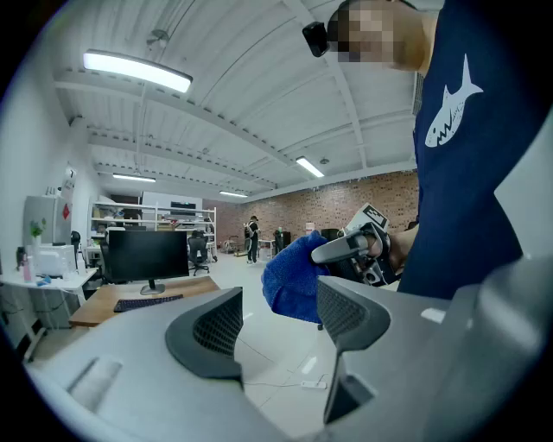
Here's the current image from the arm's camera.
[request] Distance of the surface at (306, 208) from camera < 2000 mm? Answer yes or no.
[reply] No.
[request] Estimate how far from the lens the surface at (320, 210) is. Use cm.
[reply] 395.1 cm.
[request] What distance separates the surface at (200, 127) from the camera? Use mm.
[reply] 1799 mm.
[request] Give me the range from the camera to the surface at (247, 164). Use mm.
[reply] 3384 mm.
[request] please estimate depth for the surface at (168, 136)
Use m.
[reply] 1.807 m.
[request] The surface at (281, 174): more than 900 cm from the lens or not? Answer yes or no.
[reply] No.
